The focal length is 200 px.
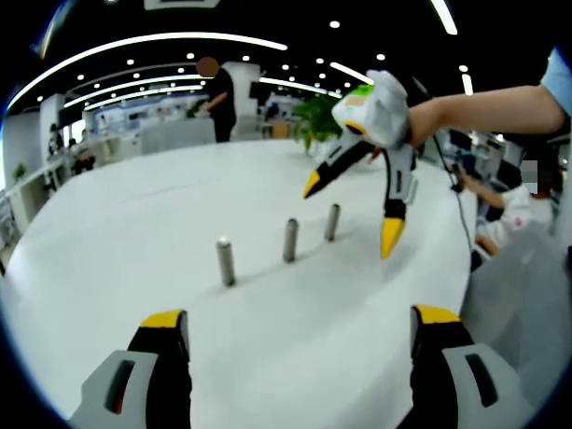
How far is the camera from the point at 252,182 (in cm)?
49.3

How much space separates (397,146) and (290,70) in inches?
236.90

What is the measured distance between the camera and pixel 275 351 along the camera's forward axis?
5.54 inches

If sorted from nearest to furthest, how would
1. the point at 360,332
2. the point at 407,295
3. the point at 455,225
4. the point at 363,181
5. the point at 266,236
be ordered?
the point at 360,332 → the point at 407,295 → the point at 266,236 → the point at 455,225 → the point at 363,181

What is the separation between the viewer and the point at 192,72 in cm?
380.8

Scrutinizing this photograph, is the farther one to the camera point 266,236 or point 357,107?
point 266,236

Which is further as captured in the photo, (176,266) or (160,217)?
(160,217)

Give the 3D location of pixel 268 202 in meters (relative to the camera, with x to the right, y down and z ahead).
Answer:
(-0.035, -0.023, 0.392)

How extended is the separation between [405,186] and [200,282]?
25.4 cm

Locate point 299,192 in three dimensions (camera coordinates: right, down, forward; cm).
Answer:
(3.2, -5.0, 45.0)

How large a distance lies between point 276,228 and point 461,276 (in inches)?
12.71

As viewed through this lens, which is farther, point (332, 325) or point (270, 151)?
point (270, 151)

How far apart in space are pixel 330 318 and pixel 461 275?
0.803ft

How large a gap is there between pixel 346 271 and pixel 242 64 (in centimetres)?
539.3

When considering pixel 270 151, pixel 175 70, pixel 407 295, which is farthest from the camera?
pixel 175 70

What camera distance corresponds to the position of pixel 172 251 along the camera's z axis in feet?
0.789

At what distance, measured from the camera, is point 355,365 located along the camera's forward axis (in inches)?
4.98

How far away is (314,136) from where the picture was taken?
2.226 ft

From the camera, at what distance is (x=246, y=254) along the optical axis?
0.254 metres

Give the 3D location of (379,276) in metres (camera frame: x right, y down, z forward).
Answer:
(0.120, 0.080, 0.227)

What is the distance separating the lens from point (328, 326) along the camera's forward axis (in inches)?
6.47

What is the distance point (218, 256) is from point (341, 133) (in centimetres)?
56.9

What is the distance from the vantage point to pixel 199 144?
3.170 feet
